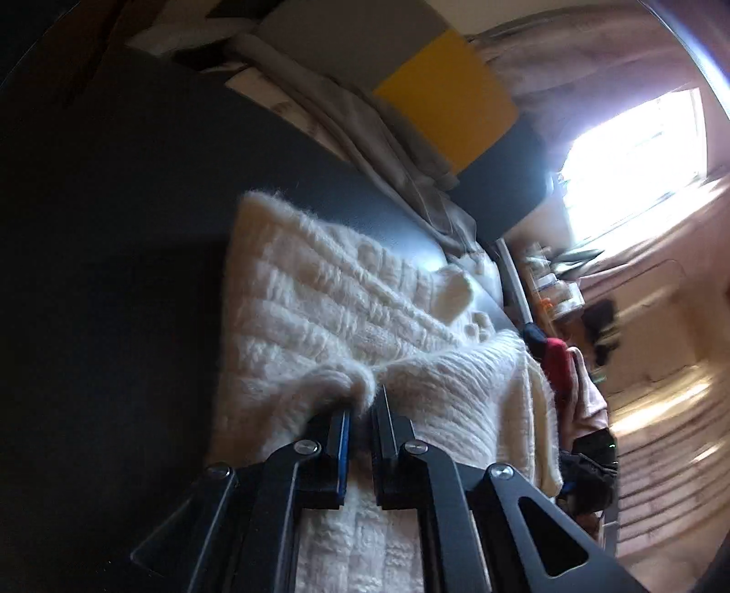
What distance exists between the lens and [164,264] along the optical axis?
105mm

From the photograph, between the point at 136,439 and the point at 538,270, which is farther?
the point at 538,270

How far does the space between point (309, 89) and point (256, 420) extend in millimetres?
634

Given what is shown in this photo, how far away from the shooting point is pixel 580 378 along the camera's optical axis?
0.47 meters

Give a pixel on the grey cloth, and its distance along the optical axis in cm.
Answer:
(365,137), 53.1 cm

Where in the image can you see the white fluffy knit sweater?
(329, 301)

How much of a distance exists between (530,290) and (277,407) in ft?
4.80

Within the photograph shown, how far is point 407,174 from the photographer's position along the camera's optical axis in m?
0.61

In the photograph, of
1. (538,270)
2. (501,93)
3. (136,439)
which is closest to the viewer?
(136,439)

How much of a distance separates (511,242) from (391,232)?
4.474 feet

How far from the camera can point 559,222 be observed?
1238 millimetres

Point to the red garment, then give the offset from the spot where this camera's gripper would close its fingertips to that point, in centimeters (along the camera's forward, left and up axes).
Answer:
(559, 365), offset (34.1, -41.5, -6.9)

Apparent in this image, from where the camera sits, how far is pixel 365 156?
543 mm

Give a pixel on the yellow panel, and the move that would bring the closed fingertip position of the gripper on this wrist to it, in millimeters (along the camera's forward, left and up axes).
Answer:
(447,110), offset (509, -259, 644)

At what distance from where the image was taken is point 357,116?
52.1cm

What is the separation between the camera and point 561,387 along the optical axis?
0.47m

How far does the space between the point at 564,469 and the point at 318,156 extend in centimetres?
53.5

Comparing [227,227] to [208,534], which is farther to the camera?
[227,227]

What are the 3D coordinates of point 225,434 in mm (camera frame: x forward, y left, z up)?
(94, 53, -47)

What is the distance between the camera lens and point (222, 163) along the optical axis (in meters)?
0.15

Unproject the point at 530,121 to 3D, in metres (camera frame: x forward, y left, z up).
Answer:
(0.670, -0.595, 0.680)
